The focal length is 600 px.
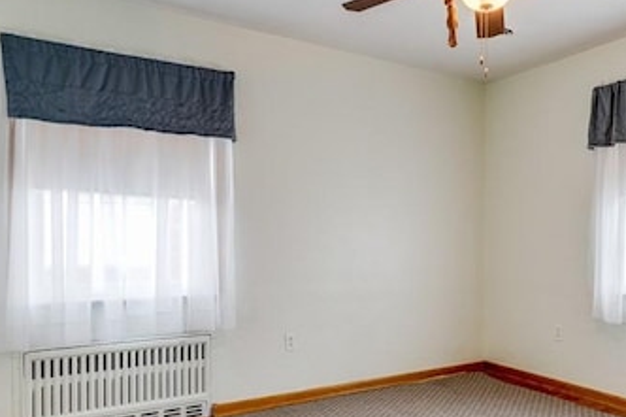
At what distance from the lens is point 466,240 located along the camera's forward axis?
16.0ft

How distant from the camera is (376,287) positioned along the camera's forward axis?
177 inches

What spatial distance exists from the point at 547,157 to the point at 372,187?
1334 mm

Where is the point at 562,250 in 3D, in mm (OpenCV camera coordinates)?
(1820, 295, 4115)

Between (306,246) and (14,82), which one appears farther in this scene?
(306,246)

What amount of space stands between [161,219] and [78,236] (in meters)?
0.43

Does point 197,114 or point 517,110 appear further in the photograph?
point 517,110

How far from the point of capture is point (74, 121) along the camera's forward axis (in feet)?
11.6

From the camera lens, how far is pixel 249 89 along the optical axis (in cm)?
410

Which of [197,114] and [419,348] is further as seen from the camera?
[419,348]

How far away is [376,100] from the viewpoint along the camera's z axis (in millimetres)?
4561

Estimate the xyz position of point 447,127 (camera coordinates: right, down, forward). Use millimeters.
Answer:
(1109, -660, 4835)

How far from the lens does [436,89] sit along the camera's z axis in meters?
4.80

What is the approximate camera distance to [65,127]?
352cm

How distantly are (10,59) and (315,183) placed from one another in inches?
72.0

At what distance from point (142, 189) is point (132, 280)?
513 mm

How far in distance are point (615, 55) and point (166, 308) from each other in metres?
3.26

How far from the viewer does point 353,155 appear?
445cm

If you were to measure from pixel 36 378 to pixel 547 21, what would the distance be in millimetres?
3528

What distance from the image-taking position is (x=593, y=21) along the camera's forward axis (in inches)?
138

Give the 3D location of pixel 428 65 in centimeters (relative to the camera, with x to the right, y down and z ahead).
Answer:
(91, -110, 462)
